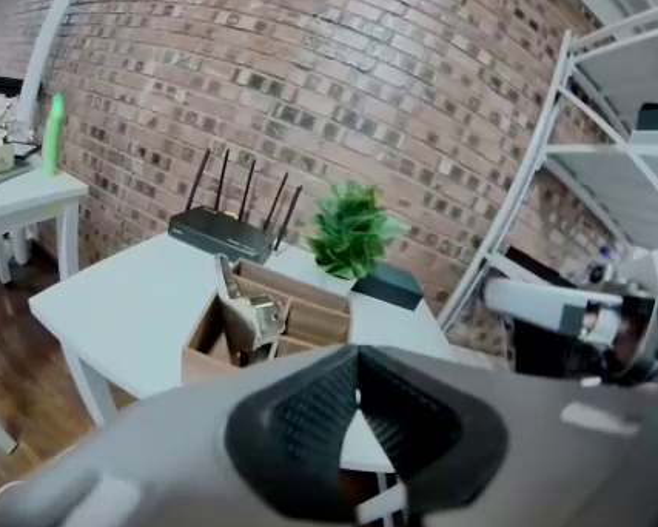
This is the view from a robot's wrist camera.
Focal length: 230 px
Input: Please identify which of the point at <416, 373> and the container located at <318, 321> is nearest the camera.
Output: the point at <416, 373>
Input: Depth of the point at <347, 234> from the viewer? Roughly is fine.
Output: 0.44 m
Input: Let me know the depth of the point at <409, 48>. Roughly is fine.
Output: 0.51 m
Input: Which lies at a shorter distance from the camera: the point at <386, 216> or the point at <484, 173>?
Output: the point at <386, 216>
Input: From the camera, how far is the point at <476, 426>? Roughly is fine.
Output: 0.03 m
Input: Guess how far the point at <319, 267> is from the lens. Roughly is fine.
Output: 0.48 m
